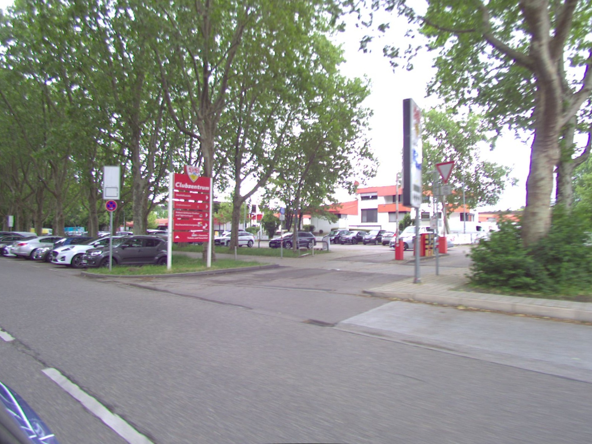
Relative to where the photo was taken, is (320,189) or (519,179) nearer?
(320,189)

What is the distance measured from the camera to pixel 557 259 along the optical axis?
822 centimetres

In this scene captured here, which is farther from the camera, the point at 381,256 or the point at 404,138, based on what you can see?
the point at 381,256

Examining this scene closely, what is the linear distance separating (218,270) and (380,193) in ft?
144

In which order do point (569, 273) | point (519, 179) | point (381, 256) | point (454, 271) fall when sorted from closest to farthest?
point (569, 273)
point (454, 271)
point (381, 256)
point (519, 179)

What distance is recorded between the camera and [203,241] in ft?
49.4

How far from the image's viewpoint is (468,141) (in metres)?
33.3

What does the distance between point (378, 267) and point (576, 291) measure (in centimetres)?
881

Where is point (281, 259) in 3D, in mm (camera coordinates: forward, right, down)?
(21583, -848, 2119)

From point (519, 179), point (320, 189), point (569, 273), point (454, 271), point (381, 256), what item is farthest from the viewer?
point (519, 179)

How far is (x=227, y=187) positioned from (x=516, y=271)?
2652cm

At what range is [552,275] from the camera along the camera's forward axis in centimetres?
808

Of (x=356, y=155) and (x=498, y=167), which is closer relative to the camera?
(x=356, y=155)

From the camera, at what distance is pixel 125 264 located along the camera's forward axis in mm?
16378

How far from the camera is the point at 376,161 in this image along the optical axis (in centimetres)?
2301

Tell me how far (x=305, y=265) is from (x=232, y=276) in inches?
189

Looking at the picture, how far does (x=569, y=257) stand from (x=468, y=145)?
28.4 metres

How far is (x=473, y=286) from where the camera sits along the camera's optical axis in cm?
932

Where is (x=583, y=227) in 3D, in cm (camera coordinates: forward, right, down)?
(812, 650, 13)

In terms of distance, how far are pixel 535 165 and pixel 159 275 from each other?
12.1 metres

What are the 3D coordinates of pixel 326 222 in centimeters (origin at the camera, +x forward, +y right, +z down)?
(5639, 462, 0)

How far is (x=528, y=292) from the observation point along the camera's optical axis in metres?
8.21

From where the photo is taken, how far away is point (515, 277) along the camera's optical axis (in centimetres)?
867
